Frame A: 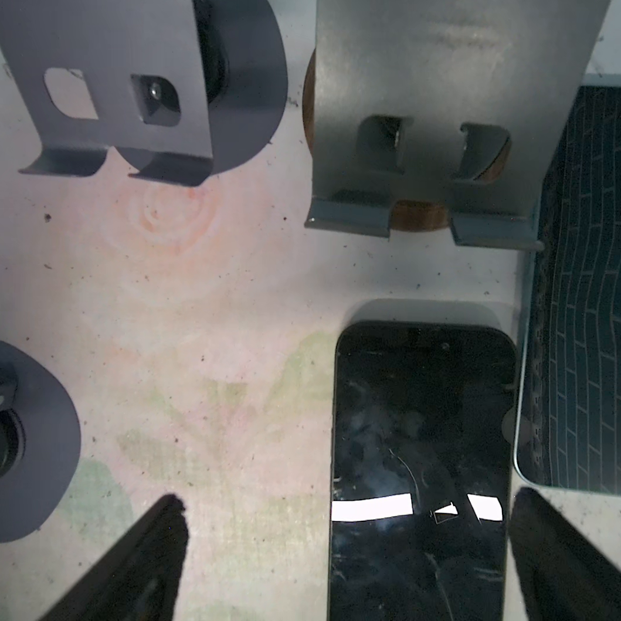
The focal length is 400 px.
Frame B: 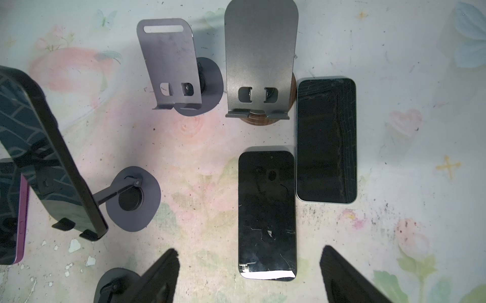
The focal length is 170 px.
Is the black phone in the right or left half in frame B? Right
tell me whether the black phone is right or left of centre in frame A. Right
